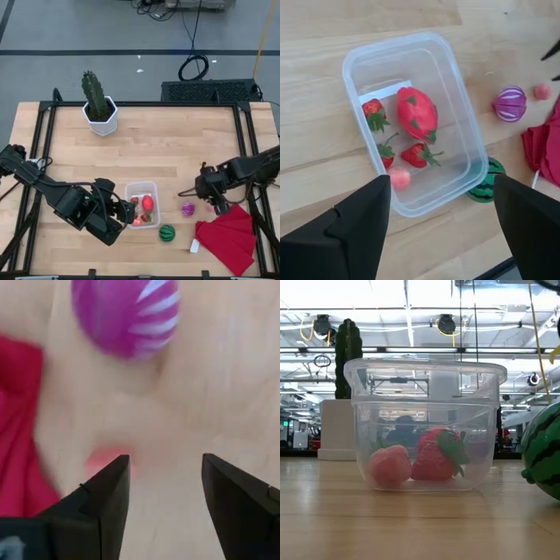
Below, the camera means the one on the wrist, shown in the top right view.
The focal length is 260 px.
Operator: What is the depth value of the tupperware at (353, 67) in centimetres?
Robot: About 23.9 cm from the camera.
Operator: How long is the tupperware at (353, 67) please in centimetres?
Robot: around 17.4 cm
